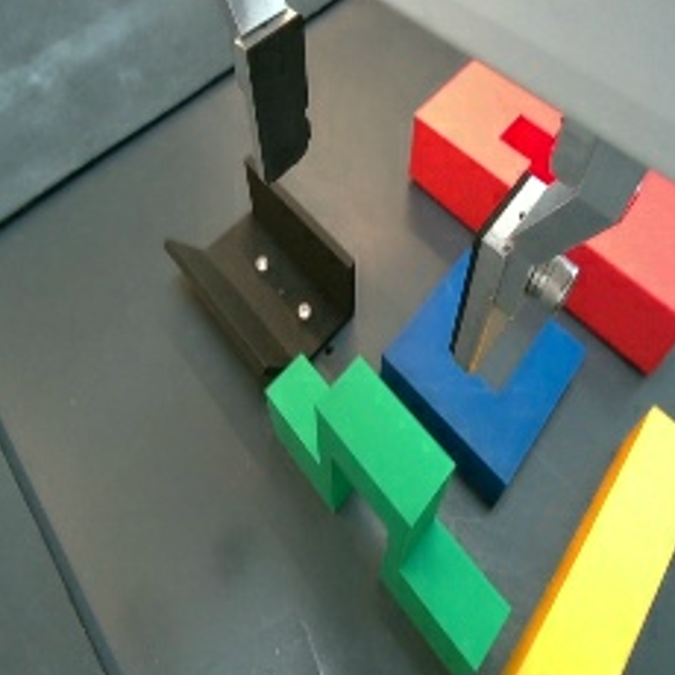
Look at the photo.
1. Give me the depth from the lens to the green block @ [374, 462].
It's about 20.3 cm away.
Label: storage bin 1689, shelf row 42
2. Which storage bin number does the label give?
1689
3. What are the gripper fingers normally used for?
grasping and holding objects
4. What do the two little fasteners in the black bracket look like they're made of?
shiny metal
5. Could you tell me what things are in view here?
Red, blue, green and yellow blocks, a black bracket and gripper fingers are on or above a dark grey surface.
